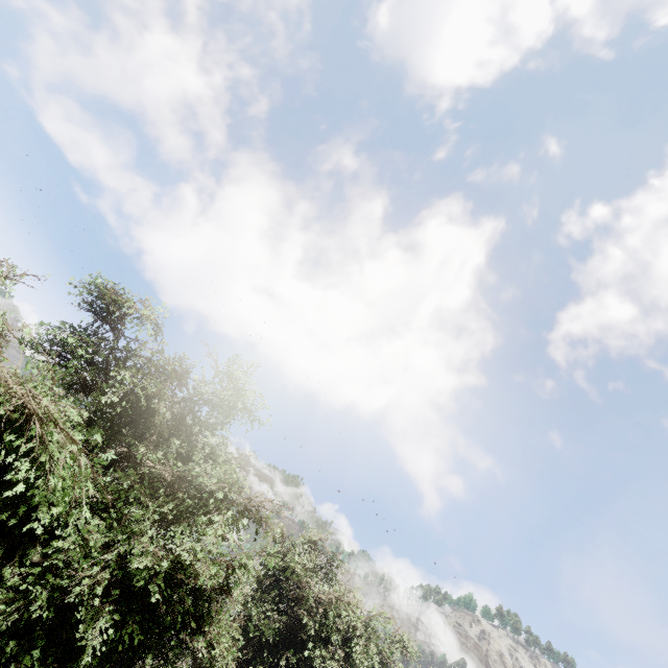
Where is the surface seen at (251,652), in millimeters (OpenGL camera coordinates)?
(-2166, -8324, -8719)

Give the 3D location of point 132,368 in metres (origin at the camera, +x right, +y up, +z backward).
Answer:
(-3.15, -0.54, -5.20)

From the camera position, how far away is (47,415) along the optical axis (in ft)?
8.88

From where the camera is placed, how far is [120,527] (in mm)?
4012

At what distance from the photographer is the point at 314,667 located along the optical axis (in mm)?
8125

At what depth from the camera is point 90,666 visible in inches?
160

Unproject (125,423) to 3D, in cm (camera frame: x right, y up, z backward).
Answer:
(-331, -142, -531)

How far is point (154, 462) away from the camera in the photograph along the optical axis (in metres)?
4.90

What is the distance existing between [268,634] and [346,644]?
2293 mm

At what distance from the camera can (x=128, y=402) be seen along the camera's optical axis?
16.5ft

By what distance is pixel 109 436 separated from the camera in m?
5.02

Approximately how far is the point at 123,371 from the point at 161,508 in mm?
2005

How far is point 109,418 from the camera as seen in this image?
4926 mm

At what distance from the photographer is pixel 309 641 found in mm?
8477

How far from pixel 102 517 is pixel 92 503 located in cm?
36
